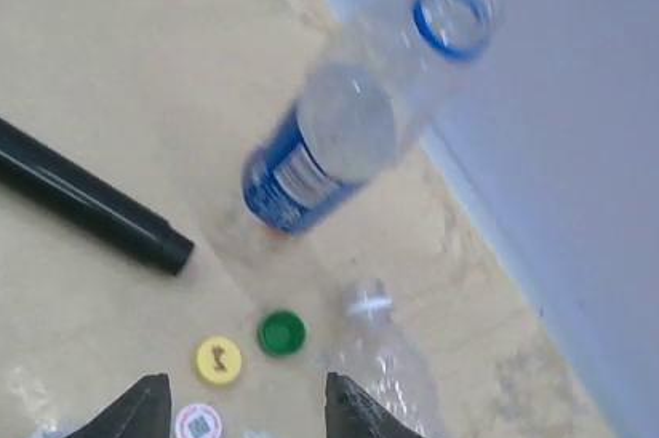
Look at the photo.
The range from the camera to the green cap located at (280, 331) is 41.2 cm.
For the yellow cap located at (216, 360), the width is 2.9 cm.
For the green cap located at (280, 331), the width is 3.0 cm.
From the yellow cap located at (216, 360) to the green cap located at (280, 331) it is 5.1 cm.
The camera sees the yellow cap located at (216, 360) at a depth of 38.6 cm.
